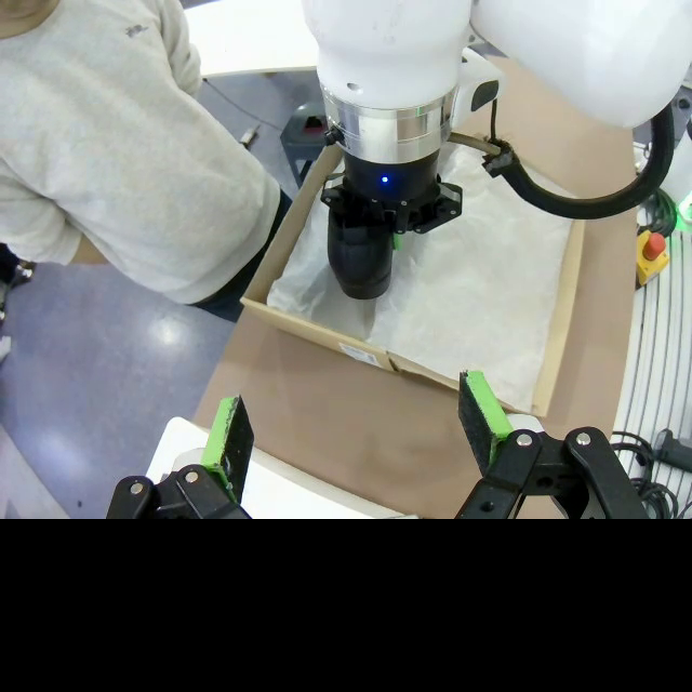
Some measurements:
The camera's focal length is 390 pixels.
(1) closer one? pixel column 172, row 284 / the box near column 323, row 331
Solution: the box near column 323, row 331
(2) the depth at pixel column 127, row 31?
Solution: 42.2 cm
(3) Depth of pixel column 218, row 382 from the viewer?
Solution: 59.3 cm
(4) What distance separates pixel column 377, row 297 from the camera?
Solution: 49.3 cm
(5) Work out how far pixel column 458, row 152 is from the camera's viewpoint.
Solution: 52.9 cm
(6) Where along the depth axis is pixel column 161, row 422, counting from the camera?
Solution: 163.6 cm
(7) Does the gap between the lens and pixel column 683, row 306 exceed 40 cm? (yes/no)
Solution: yes
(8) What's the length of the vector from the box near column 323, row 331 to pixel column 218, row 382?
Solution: 25.5 cm
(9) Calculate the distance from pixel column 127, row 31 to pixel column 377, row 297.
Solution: 51.3 cm
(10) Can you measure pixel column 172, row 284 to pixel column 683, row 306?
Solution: 100.3 cm
